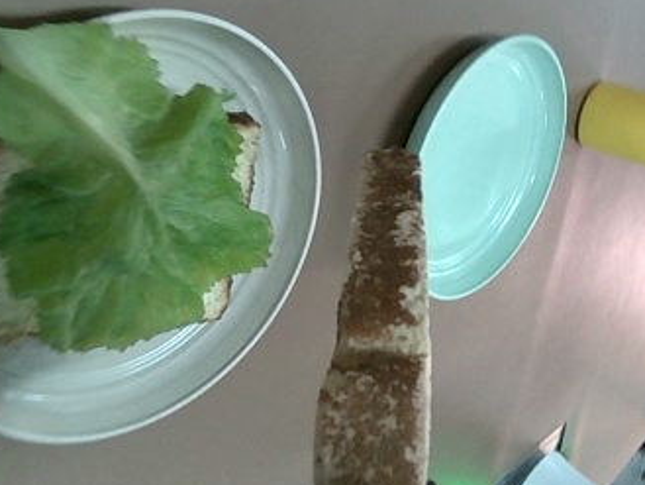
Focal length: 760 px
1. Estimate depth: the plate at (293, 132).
Approximately 401 millimetres.
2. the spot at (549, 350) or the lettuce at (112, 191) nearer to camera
The lettuce at (112, 191).
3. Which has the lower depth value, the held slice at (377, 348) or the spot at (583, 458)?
The held slice at (377, 348).
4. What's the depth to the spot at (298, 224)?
Approximately 426 millimetres.
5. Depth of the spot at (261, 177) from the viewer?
Approximately 417 millimetres.
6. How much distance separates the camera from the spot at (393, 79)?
Approximately 473 millimetres.
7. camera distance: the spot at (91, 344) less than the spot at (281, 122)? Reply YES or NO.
YES.
